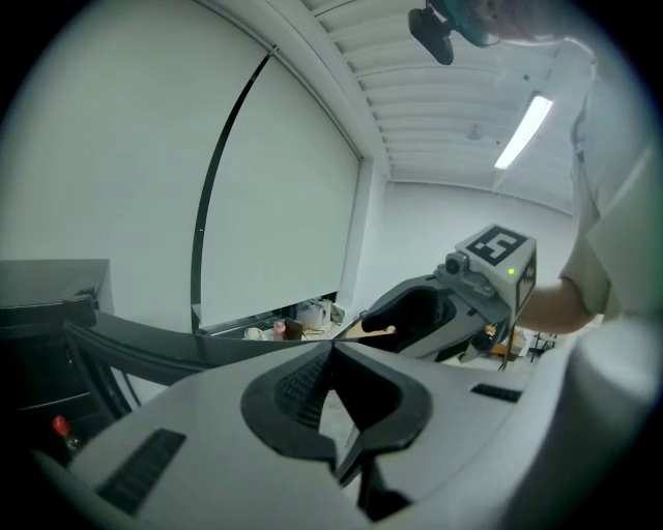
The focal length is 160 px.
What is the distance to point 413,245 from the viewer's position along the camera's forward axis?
2.749 m

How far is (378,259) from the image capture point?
2.997 m

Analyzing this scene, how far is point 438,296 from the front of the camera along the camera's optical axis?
16.3 centimetres

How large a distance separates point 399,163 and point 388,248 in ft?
5.496

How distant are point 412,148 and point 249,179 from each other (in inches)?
101.16

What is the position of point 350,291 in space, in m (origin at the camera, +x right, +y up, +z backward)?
(0.280, -0.373, -2.209)

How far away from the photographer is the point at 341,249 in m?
2.062

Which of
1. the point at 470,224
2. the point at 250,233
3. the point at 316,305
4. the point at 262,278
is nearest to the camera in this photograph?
the point at 250,233

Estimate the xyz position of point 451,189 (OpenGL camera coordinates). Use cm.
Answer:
(232.7, 146.9, -242.1)

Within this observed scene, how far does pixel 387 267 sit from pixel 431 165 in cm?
211.6

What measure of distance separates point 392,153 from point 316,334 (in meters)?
2.998

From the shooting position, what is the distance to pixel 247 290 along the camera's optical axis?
0.950m

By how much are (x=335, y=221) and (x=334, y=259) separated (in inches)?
18.40

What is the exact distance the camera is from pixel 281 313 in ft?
4.969

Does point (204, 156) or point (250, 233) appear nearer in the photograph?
point (204, 156)

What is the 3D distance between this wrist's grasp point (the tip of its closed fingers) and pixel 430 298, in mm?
135

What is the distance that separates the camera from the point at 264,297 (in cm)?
108.9

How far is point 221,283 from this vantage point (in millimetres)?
787

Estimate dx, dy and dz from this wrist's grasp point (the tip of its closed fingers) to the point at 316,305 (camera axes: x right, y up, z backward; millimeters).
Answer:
(-146, -330, -1335)

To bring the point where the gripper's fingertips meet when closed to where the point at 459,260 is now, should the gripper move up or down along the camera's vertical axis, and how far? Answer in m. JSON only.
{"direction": "up", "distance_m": 0.059}

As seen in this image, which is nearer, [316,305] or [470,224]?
[316,305]

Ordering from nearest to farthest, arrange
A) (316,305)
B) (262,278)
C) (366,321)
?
1. (366,321)
2. (262,278)
3. (316,305)

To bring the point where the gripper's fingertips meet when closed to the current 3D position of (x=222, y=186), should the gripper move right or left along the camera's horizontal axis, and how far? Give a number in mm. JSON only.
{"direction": "left", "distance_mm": 593}

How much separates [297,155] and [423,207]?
257.6cm

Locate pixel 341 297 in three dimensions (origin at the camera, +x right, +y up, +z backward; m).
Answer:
(0.150, -0.473, -2.254)

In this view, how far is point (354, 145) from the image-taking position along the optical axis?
182.0 cm

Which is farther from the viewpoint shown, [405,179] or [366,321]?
[405,179]
